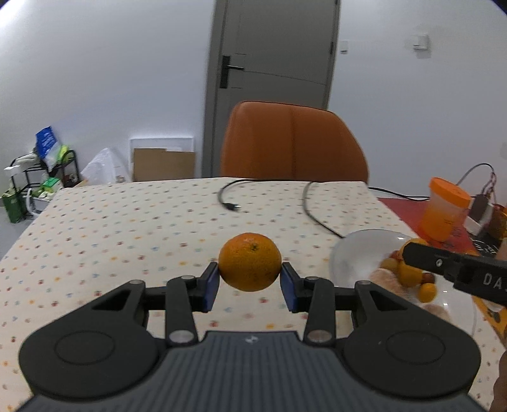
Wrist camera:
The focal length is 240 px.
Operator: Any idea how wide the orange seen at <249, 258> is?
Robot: The orange seen at <249, 258>: about 0.039 m.
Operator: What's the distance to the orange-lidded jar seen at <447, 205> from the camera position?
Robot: Around 0.328 m.
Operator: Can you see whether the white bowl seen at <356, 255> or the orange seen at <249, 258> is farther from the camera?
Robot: The white bowl is farther.
